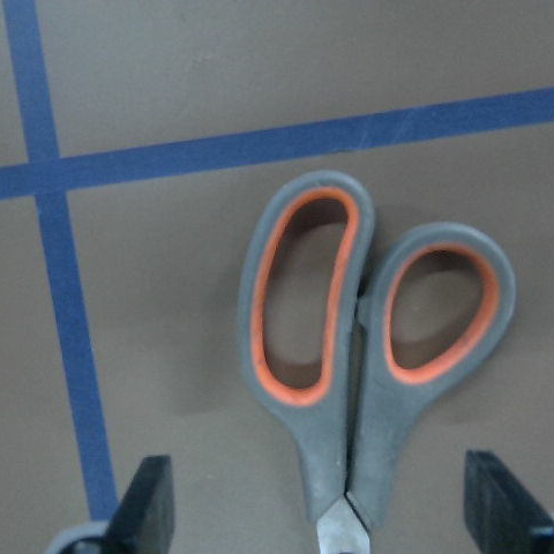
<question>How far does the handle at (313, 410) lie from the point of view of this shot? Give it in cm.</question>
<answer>about 15.9 cm</answer>
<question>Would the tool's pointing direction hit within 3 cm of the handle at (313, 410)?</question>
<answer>yes</answer>
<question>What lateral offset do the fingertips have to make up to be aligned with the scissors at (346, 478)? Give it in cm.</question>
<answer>right: 1.0 cm</answer>
